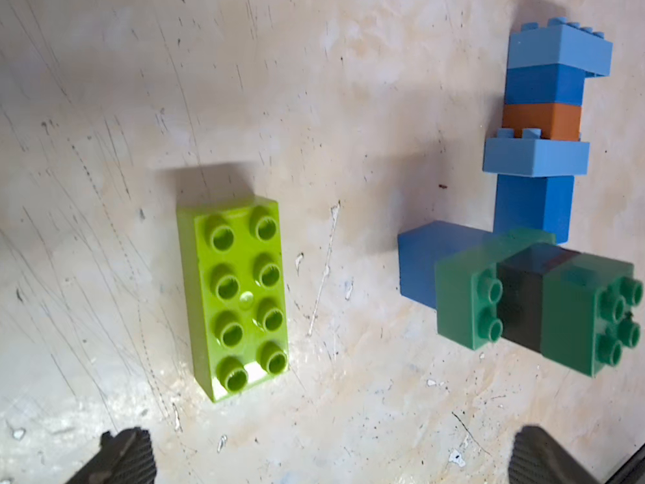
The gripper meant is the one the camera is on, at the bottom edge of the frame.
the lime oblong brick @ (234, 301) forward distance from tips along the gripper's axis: 0.057 m
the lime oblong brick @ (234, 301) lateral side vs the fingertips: Left
